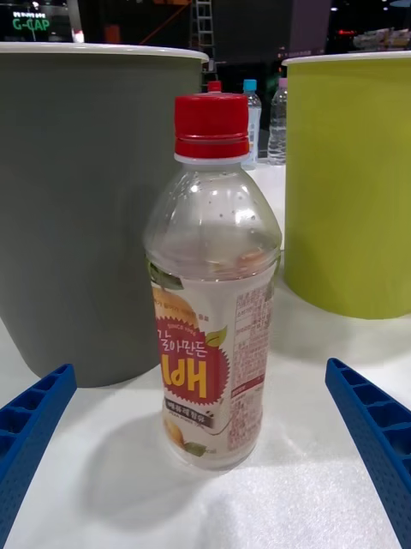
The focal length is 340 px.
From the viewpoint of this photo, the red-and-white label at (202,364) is 6.5 inches away.
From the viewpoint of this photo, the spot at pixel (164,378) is 7.4 inches away.
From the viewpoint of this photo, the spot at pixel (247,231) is 5.5 inches away.
